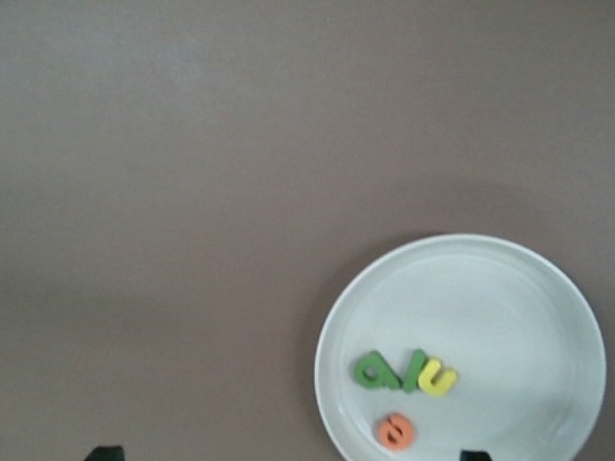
Q: Report the depth value at the spot at (92, 406). [centimeters] A rough figure will do. Leave out the unit.
A: 44
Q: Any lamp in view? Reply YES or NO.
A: NO
